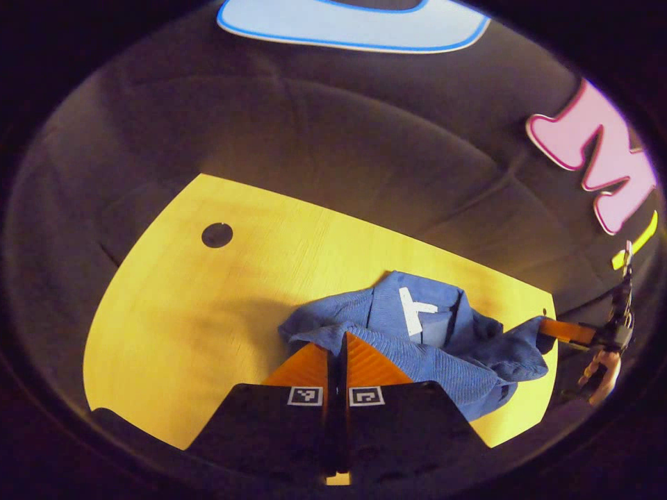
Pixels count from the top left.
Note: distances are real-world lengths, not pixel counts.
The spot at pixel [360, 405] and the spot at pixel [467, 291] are 471 mm apart.
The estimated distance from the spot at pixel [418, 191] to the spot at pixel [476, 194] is 95 mm.
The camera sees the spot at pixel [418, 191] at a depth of 322 mm.
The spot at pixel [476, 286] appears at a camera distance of 440 mm.
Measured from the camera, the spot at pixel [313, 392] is 69 mm away.
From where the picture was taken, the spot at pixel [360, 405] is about 61 mm away.
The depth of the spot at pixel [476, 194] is 280 mm.
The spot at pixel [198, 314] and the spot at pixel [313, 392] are 314 mm apart.
